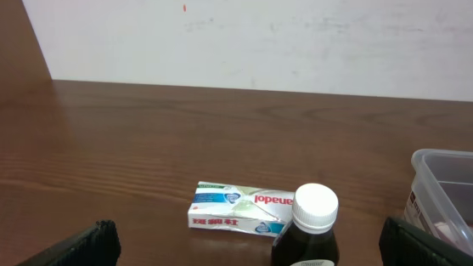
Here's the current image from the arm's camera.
* **left-right and up-down from the tool axis to the bottle seen at (x=304, y=249):** right 1.7 inches / down 3.3 inches
